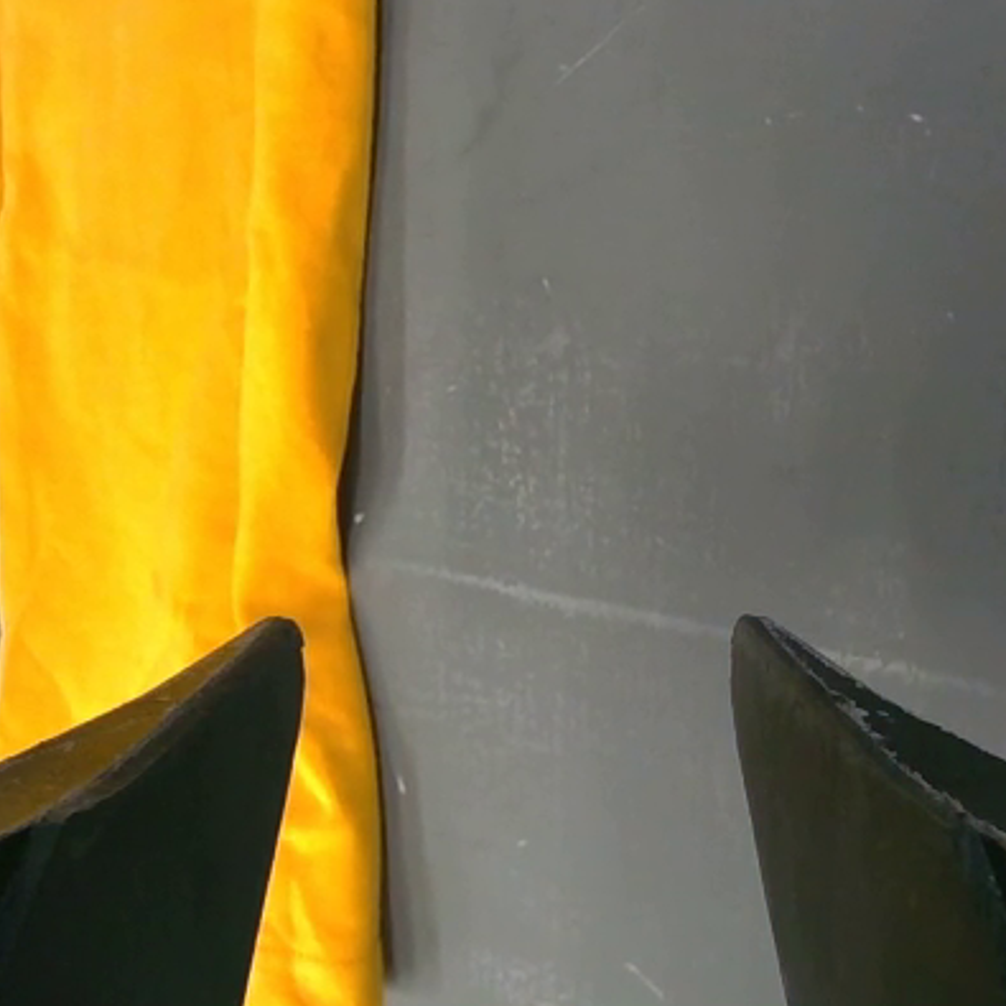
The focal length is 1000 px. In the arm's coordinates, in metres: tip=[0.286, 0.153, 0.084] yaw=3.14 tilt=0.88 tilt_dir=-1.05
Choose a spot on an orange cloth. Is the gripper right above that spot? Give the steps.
Orange cloth: pixel (159, 47)
Going straight down, the gripper lands at: (697, 558)
Error right in the image ≈ -0.142 m
Error up in the image ≈ 0.120 m
Image right, in the arm's axes = (cos(yaw), sin(yaw)) = (cos(3.14), sin(3.14)) = (-1.000, 0.002)
Image up, in the arm's axes = (-sin(yaw), cos(yaw)) = (-0.002, -1.000)
Move = error right × image right + error up × image up = -0.142 × (-1.000, 0.002) + 0.120 × (-0.002, -1.000) = (0.142, -0.120) m
Target = tip + move = (0.286, 0.153) + (0.142, -0.120) = (0.428, 0.033) m
Length of the move = √(0.142² + (-0.120)²) = 0.186 m
Lined up (within 0.02 m)? 0.186 ≥ 0.02, so no
